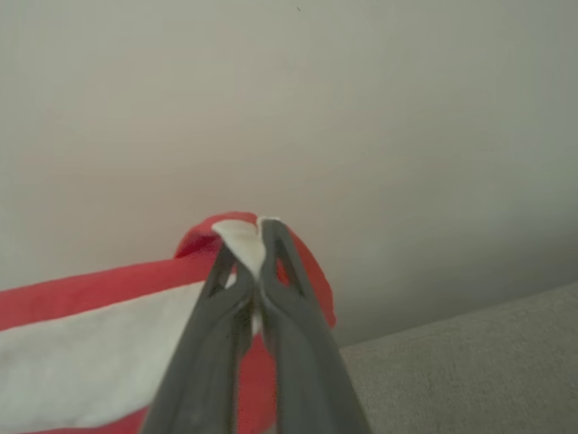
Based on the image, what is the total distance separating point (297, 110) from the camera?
273 millimetres

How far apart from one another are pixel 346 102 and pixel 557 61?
0.407ft

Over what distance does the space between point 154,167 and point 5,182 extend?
0.124 m

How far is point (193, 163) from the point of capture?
0.984ft

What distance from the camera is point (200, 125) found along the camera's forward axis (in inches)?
11.08

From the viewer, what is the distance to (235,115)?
0.277 m

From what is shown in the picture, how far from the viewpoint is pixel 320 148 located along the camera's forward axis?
0.290 metres

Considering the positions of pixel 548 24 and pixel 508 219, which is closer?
pixel 548 24

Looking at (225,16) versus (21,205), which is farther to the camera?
(21,205)

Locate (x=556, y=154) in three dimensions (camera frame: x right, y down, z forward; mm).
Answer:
(181, -42, 287)

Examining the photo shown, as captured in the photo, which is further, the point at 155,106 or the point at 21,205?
the point at 21,205

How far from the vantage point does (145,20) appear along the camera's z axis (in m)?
0.241

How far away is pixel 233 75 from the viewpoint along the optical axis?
0.852ft

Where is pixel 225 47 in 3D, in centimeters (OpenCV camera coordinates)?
(-3.8, -10.2, 24.9)

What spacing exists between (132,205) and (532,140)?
29.2 centimetres

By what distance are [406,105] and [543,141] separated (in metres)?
0.097

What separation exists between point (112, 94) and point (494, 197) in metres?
0.277

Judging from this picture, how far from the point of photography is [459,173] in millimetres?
299

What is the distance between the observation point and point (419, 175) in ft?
0.988

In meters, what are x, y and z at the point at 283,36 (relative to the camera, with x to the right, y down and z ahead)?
(-0.004, -0.105, 0.245)

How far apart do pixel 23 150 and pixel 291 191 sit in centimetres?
20.0
